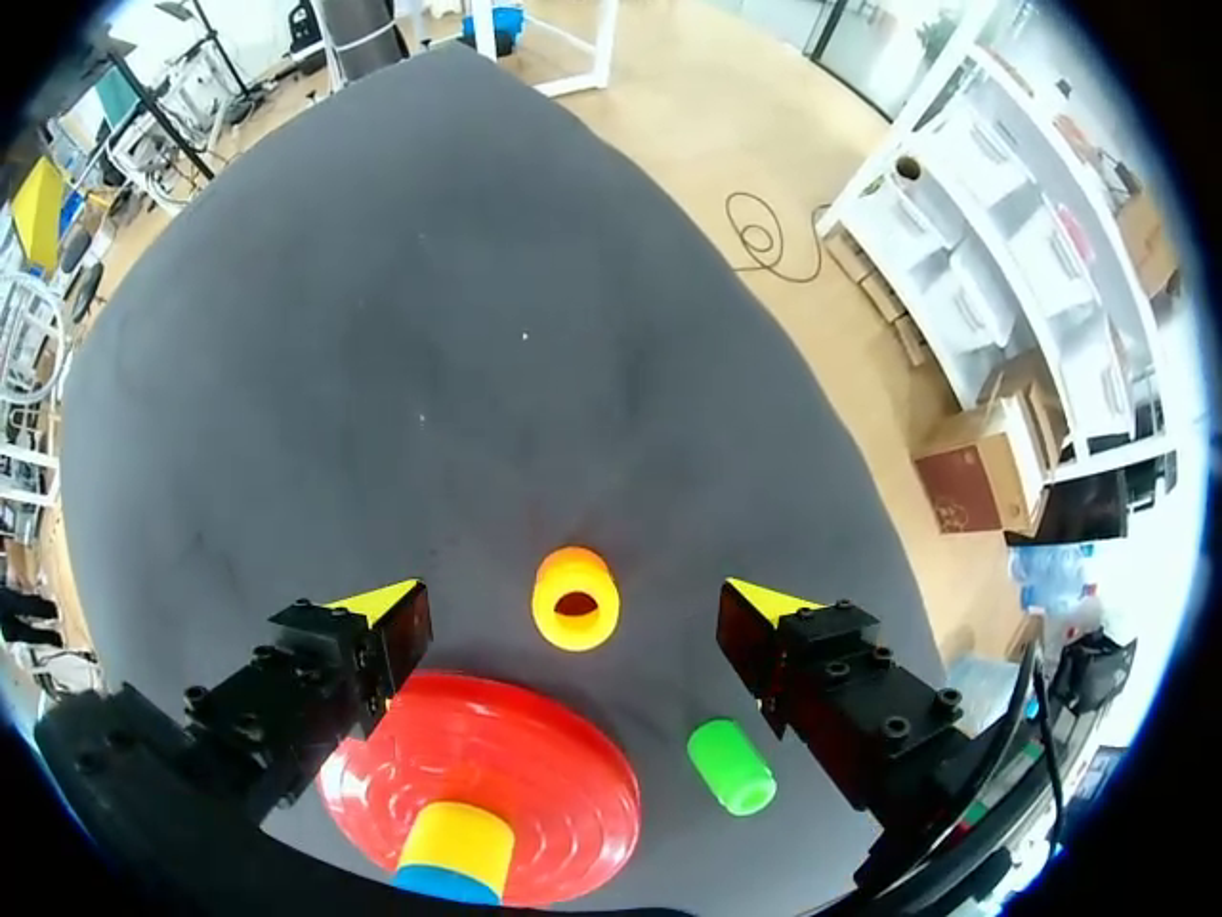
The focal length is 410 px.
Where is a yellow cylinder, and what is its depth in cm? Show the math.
Location: (575, 602)
Opposite edges: (533, 598), (619, 598)
Size in pixels = 619 - 533 = 86 px
Actual size ≈ 2.8 cm
Depth = focal length · actual size / size in pixels = 410 · 2.8 / 86 = 13.3 cm
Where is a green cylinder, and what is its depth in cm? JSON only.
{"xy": [732, 768], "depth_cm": 12.0}
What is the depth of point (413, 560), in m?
0.16
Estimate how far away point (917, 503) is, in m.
0.98
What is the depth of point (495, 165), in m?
0.20
